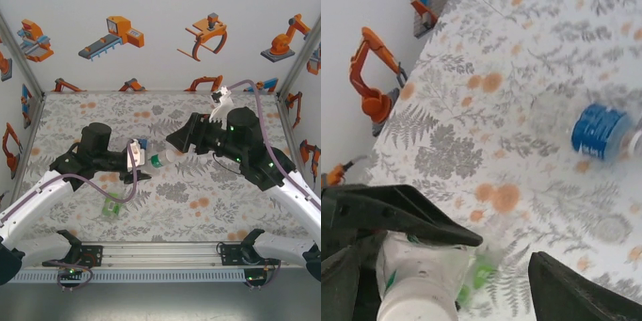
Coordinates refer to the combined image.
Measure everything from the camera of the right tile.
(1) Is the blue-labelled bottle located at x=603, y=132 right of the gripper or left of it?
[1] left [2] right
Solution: 2
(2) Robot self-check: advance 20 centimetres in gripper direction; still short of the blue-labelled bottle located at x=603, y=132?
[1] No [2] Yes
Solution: 2
